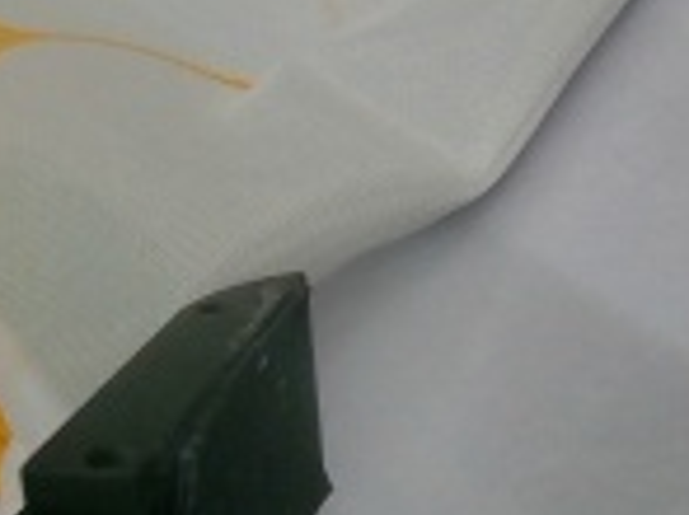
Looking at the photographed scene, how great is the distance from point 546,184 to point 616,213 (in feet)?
0.04

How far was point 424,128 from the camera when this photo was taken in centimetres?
17.3

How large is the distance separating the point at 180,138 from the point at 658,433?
98 mm

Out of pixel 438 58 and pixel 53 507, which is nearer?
pixel 53 507

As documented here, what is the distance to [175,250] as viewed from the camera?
0.18 meters

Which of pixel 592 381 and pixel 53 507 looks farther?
pixel 592 381

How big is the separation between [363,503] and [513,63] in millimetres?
79

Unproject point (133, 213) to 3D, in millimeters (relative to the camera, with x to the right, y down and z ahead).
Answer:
(-34, -7, 186)

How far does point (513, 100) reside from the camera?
175 millimetres

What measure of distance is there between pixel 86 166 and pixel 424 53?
0.06 metres

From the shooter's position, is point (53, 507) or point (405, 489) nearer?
point (53, 507)

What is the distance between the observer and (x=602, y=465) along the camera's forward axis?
0.15 m

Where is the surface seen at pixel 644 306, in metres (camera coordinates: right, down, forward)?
(0.048, 0.008, 0.157)

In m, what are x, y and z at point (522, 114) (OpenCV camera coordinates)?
(0.031, -0.025, 0.174)

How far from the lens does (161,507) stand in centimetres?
7.2

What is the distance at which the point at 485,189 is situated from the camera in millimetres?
171

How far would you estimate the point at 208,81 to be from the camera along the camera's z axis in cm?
19.6

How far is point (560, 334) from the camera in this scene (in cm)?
16.1

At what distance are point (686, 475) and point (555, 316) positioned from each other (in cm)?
3.4

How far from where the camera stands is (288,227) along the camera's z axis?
0.17m

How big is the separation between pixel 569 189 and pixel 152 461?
114 mm
